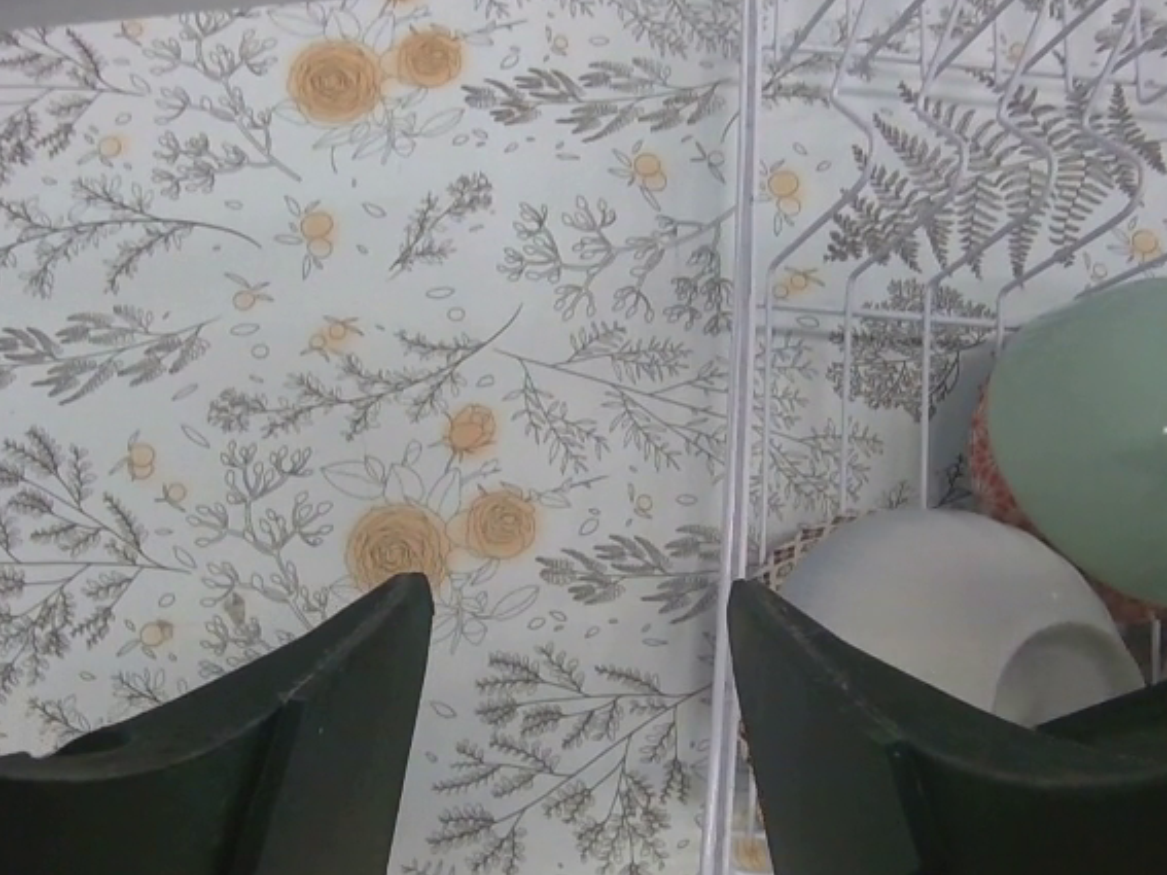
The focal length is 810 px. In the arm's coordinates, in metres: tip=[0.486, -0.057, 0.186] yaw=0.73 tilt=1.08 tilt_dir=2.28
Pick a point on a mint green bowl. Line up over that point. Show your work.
Mint green bowl: pixel (1124, 394)
Spot straight below the gripper: (562, 631)
Offset right in the image ≈ 0.173 m
Offset up in the image ≈ 0.072 m
Image right, in the arm's axes = (cos(yaw), sin(yaw)) = (cos(0.73), sin(0.73)) = (0.745, 0.667)
Image up, in the arm's axes = (-sin(yaw), cos(yaw)) = (-0.667, 0.745)
Move = offset right × image right + offset up × image up = 0.173 × (0.745, 0.667) + 0.072 × (-0.667, 0.745) = (0.081, 0.169) m
Goal = tip + move = (0.486, -0.057) + (0.081, 0.169) = (0.567, 0.112) m
Distance to move = √(0.081² + 0.169²) = 0.187 m
Lined up to begin with (within 0.02 m)? 0.187 ≥ 0.02, so no
